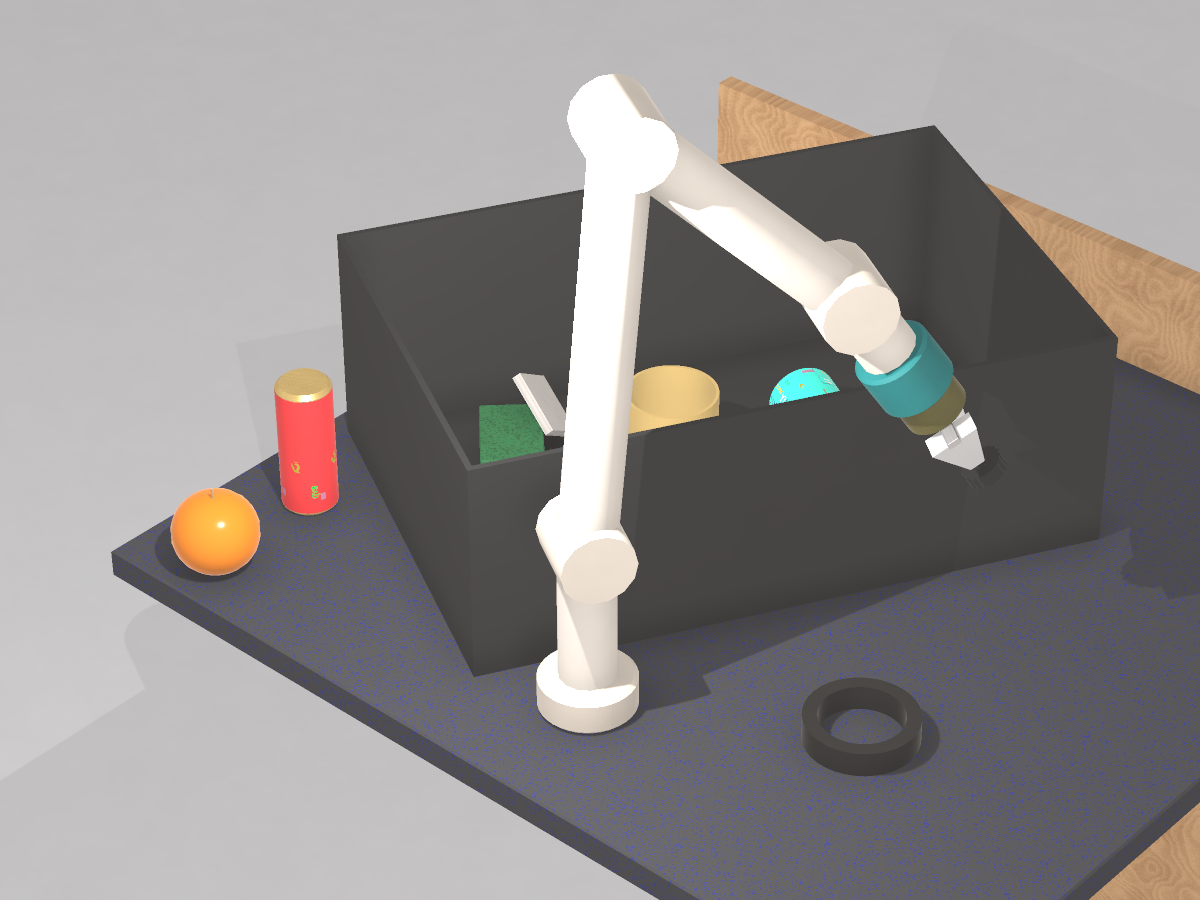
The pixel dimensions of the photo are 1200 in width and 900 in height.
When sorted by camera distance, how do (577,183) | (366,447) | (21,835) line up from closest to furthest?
1. (366,447)
2. (21,835)
3. (577,183)

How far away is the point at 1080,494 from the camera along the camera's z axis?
3.160m

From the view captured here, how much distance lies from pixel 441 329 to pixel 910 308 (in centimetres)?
49.4

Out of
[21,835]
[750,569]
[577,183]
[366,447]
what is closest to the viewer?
[750,569]

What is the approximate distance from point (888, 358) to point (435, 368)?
60.7cm

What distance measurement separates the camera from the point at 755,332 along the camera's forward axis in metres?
3.440

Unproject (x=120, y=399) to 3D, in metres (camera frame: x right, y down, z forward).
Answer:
(-0.643, -0.068, 4.687)

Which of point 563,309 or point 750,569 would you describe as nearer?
point 750,569

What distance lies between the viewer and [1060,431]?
3.110 m

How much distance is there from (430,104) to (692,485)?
2.428m

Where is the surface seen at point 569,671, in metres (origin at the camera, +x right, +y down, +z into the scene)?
(-0.026, 0.188, 2.961)

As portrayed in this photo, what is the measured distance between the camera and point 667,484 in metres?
2.992

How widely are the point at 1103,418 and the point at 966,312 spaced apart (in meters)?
0.299

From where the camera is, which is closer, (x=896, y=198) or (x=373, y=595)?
(x=373, y=595)

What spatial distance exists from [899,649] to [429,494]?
434 mm

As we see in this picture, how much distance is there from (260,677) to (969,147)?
1583 mm

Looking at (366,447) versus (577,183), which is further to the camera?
(577,183)

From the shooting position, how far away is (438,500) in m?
3.035

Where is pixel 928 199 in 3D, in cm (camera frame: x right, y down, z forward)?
(32.1, -24.5, 341.8)

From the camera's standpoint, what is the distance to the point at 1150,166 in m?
5.178

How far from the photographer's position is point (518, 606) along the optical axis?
301.1 cm

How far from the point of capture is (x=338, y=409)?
4665 mm

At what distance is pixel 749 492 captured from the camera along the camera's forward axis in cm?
302.7
